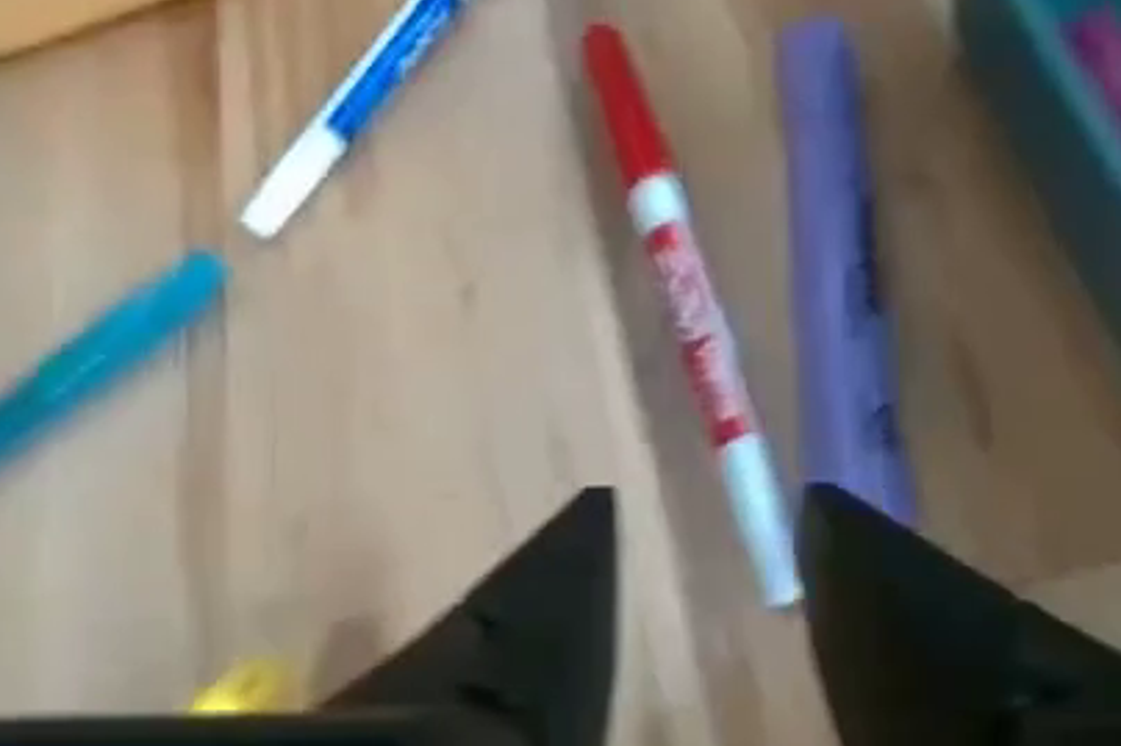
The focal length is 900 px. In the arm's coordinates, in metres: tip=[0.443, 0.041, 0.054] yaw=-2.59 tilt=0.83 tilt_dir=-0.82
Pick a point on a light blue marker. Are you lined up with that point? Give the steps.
Light blue marker: pixel (162, 309)
Going straight down, the gripper lands at: (763, 608)
Gap right in the picture: about -0.128 m
Gap up in the picture: about 0.068 m
Picture right, in the arm's axes = (cos(yaw), sin(yaw)) = (cos(-2.59), sin(-2.59)) = (-0.852, -0.524)
Picture up, in the arm's axes = (-sin(yaw), cos(yaw)) = (0.524, -0.852)
Move = gap right * picture right + gap up * picture up = -0.128 * (-0.852, -0.524) + 0.068 * (0.524, -0.852) = (0.145, 0.009) m
New position = tip + move = (0.443, 0.041) + (0.145, 0.009) = (0.588, 0.050) m
Length of the move = sqrt(0.145^2 + 0.009^2) = 0.145 m
Lined up (within 0.02 m)? 0.145 >= 0.02, so no
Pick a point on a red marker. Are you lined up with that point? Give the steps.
Red marker: pixel (645, 156)
Going straight down, the gripper lands at: (763, 608)
Gap right in the picture: about -0.018 m
Gap up in the picture: about 0.093 m
Picture right, in the arm's axes = (cos(yaw), sin(yaw)) = (cos(-2.59), sin(-2.59)) = (-0.852, -0.524)
Picture up, in the arm's axes = (-sin(yaw), cos(yaw)) = (0.524, -0.852)
Move = gap right * picture right + gap up * picture up = -0.018 * (-0.852, -0.524) + 0.093 * (0.524, -0.852) = (0.064, -0.070) m
New position = tip + move = (0.443, 0.041) + (0.064, -0.070) = (0.507, -0.029) m
Length of the move = sqrt(0.064^2 + (-0.070)^2) = 0.095 m
Lined up (within 0.02 m)? 0.095 >= 0.02, so no
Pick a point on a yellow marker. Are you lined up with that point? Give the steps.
Yellow marker: pixel (262, 686)
Going straight down, the gripper lands at: (763, 608)
Gap right in the picture: about -0.094 m
Gap up in the picture: about -0.012 m
Picture right, in the arm's axes = (cos(yaw), sin(yaw)) = (cos(-2.59), sin(-2.59)) = (-0.852, -0.524)
Picture up, in the arm's axes = (-sin(yaw), cos(yaw)) = (0.524, -0.852)
Move = gap right * picture right + gap up * picture up = -0.094 * (-0.852, -0.524) + (-0.012) * (0.524, -0.852) = (0.074, 0.059) m
New position = tip + move = (0.443, 0.041) + (0.074, 0.059) = (0.517, 0.100) m
Length of the move = sqrt(0.074^2 + 0.059^2) = 0.095 m
Lined up (within 0.02 m)? 0.095 >= 0.02, so no
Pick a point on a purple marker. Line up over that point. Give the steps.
Purple marker: pixel (853, 445)
Going straight down, the gripper lands at: (763, 608)
Gap right in the picture: about 0.019 m
Gap up in the picture: about 0.026 m
Picture right, in the arm's axes = (cos(yaw), sin(yaw)) = (cos(-2.59), sin(-2.59)) = (-0.852, -0.524)
Picture up, in the arm's axes = (-sin(yaw), cos(yaw)) = (0.524, -0.852)
Move = gap right * picture right + gap up * picture up = 0.019 * (-0.852, -0.524) + 0.026 * (0.524, -0.852) = (-0.003, -0.032) m
New position = tip + move = (0.443, 0.041) + (-0.003, -0.032) = (0.440, 0.009) m
Length of the move = sqrt((-0.003)^2 + (-0.032)^2) = 0.032 m
Already lined up (within 0.02 m)? 0.032 >= 0.02, so no
